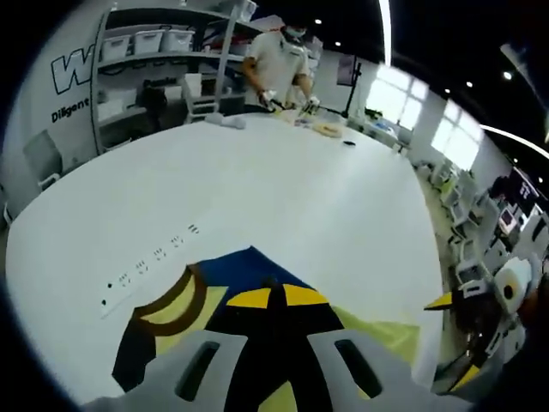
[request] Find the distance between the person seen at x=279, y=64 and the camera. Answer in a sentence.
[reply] The person seen at x=279, y=64 appears at a camera distance of 101.4 centimetres.
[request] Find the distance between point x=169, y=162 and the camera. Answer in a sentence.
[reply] Point x=169, y=162 appears at a camera distance of 47.5 centimetres.
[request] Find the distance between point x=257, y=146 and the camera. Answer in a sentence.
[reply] Point x=257, y=146 appears at a camera distance of 67.7 centimetres.
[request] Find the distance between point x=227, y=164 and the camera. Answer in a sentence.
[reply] Point x=227, y=164 appears at a camera distance of 52.8 centimetres.
